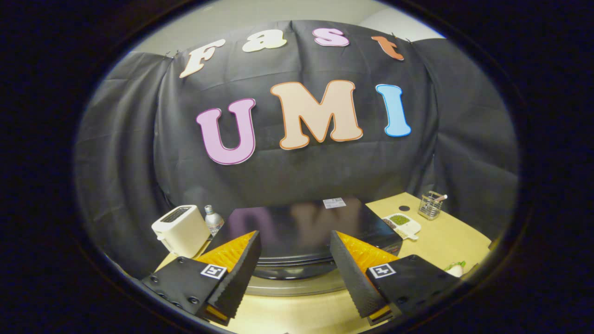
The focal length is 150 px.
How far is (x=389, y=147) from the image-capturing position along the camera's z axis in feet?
2.012

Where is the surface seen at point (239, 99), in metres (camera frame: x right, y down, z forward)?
(-0.259, -0.360, 0.536)

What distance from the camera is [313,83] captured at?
525mm

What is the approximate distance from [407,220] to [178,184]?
108.1 centimetres

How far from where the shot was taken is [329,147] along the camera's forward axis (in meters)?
0.604

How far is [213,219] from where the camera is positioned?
0.391 metres

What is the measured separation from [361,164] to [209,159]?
0.683 meters

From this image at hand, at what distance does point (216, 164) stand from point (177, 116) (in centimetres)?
39.6

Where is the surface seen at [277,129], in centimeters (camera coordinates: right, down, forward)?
(-9.1, -20.0, 57.6)

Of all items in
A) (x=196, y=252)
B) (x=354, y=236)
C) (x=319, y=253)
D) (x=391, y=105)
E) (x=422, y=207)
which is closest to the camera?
(x=319, y=253)

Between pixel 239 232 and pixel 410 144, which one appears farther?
pixel 410 144

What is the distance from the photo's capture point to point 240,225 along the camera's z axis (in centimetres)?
28.3

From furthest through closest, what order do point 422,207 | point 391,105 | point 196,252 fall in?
point 391,105, point 422,207, point 196,252

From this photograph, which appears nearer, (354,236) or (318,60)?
(354,236)

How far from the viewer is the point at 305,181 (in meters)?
0.639

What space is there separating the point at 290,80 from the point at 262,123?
0.804ft

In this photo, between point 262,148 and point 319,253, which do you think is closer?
point 319,253

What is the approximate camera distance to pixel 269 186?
645 mm

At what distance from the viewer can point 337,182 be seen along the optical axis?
0.643 m

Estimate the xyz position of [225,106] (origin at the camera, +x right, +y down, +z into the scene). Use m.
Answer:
(-0.329, -0.334, 0.545)

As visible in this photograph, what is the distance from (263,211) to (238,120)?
0.453 m

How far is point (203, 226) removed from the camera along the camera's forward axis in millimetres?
459

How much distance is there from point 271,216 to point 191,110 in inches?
27.25
